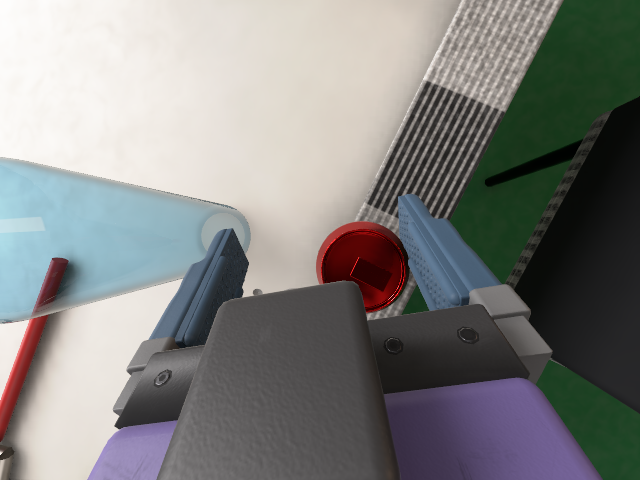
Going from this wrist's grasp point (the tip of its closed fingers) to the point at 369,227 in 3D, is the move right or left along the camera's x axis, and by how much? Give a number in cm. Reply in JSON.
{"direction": "right", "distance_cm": 3.4}

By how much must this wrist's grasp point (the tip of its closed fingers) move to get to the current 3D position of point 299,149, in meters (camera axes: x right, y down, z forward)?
(-0.022, -0.096, 0.137)

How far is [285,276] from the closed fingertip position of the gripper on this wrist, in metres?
0.15

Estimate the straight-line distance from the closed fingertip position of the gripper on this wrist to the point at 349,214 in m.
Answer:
0.14

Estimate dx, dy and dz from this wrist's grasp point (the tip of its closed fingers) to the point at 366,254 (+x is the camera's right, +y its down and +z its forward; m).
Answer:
(0.032, 0.014, 0.016)

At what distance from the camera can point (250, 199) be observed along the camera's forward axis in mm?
304

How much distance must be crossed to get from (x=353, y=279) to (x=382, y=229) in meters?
0.04

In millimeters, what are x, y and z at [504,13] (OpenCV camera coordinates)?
(174, -213, 250)

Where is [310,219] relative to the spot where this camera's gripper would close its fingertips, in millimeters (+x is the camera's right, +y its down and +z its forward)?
(-9, -18, 138)

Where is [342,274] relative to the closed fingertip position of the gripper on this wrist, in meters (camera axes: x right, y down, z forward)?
(0.016, 0.028, 0.018)

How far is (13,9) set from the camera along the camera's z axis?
1.102ft

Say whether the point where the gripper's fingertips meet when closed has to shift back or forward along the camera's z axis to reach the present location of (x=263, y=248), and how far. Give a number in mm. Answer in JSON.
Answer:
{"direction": "forward", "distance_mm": 145}

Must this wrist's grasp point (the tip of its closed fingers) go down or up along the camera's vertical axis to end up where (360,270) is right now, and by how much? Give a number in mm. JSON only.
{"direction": "down", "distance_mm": 25}

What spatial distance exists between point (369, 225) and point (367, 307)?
0.179ft

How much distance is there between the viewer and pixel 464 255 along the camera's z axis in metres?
0.10

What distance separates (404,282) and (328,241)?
0.06 meters

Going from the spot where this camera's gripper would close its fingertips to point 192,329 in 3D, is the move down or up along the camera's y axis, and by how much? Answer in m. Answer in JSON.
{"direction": "down", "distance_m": 0.038}

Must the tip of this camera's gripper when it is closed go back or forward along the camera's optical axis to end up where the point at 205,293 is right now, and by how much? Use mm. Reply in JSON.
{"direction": "back", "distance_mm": 46}

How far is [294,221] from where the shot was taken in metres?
0.30

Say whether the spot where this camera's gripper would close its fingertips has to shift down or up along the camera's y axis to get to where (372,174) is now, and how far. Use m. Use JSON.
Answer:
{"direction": "up", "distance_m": 0.066}
